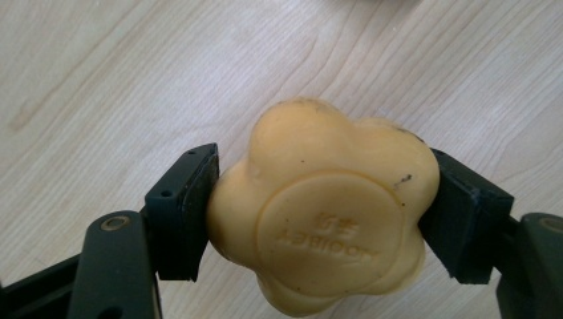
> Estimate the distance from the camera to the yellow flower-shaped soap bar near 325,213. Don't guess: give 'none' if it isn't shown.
2.4 inches.
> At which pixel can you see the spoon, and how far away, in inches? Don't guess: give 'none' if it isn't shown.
none
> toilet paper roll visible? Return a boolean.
False
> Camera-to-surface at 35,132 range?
6.4 inches.
